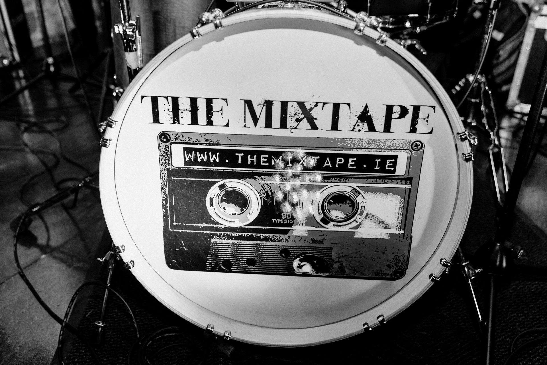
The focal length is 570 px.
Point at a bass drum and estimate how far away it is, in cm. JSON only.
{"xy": [286, 177], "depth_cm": 88.5}
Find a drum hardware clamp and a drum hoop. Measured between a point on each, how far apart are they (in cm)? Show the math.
Drum hardware clamp: at (369, 23), depth ~ 77.6 cm
Drum hoop: at (263, 331), depth ~ 96.0 cm
Offset across the image ~ 48.8 cm
Depth offset = 96.0 - 77.6 = 18.4 cm
Total distance = sqrt(offset across the image**2 + depth offset**2) = sqrt(48.8**2 + 18.4**2) = 52.2 cm
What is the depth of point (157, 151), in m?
0.880
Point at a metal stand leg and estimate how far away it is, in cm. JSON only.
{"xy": [109, 279], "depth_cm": 102.4}
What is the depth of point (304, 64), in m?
0.819
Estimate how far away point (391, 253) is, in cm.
92.2
